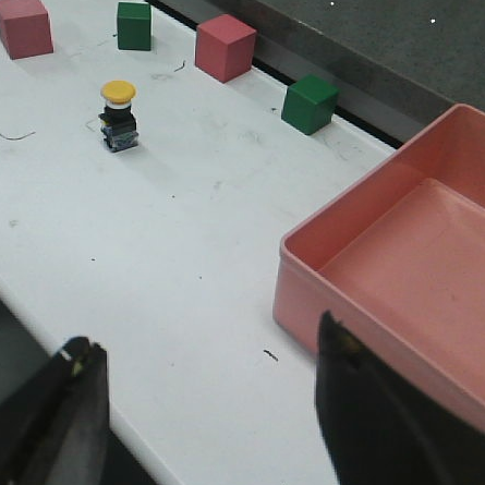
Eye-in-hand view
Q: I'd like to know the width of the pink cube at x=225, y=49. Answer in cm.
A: 7.9
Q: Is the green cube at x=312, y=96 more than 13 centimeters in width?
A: no
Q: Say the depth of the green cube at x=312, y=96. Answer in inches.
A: 26.0
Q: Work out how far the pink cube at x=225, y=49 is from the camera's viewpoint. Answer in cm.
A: 71.4
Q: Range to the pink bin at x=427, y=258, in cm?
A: 55.8
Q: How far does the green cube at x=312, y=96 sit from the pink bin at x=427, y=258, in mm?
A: 239
